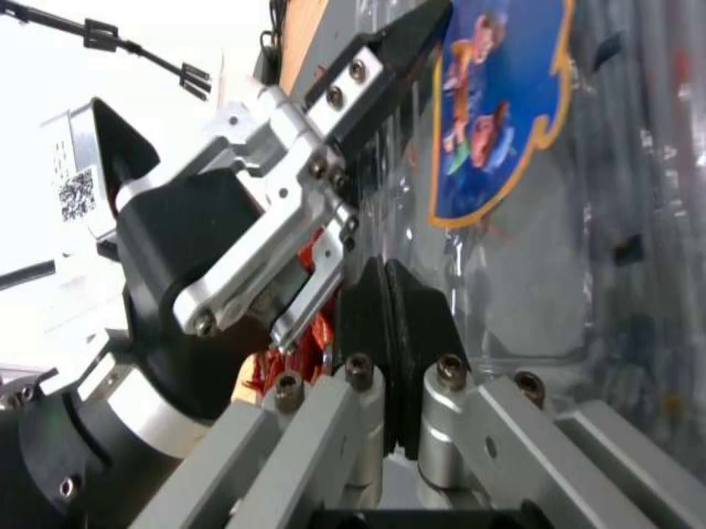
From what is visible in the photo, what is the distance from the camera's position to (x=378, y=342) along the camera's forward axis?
0.10 meters

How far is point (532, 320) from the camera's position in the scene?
123 mm

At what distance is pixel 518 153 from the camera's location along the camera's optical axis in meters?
0.13

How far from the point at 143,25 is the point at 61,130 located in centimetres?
70.1

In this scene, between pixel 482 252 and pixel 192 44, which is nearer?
pixel 482 252

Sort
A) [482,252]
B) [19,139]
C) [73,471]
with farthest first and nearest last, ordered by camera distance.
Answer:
1. [19,139]
2. [482,252]
3. [73,471]

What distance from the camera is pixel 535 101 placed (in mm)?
125

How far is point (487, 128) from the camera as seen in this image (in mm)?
144

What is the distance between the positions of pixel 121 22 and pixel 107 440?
767mm

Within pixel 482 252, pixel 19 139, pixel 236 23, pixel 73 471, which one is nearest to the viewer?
pixel 73 471

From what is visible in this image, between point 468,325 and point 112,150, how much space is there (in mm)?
148

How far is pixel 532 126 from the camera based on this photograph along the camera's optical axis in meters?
0.13

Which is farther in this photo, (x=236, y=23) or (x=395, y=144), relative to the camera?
(x=236, y=23)

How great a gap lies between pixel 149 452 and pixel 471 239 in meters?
0.14

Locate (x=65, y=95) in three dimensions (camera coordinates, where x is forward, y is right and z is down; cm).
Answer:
(79.4, -64.5, -29.6)

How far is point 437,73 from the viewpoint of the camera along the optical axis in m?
0.17

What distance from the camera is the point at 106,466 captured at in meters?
0.12

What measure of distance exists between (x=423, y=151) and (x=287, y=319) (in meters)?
0.09

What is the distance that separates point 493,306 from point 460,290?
18 millimetres

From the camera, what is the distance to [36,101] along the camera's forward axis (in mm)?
806

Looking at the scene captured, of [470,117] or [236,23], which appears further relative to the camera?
[236,23]

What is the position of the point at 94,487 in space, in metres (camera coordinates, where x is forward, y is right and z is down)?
(0.114, -0.083, 0.053)

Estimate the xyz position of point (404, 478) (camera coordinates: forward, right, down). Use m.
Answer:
(0.162, 0.024, 0.071)
